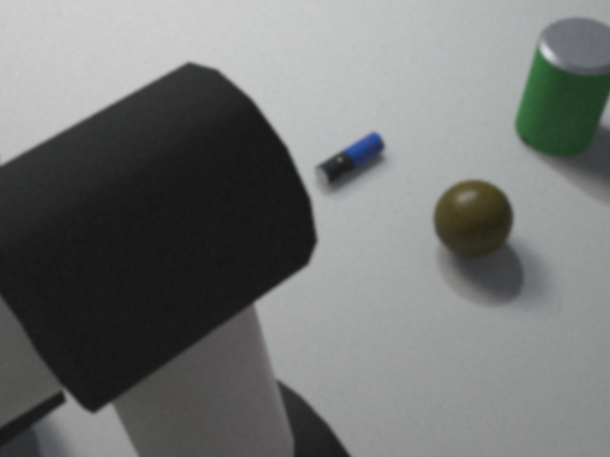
* **point [276, 240] → the ball at [473, 219] length:** 38.0 cm
* **point [111, 242] to the battery at [349, 159] straight line:** 50.1 cm
* **range to the ball at [473, 219]:** 71.0 cm
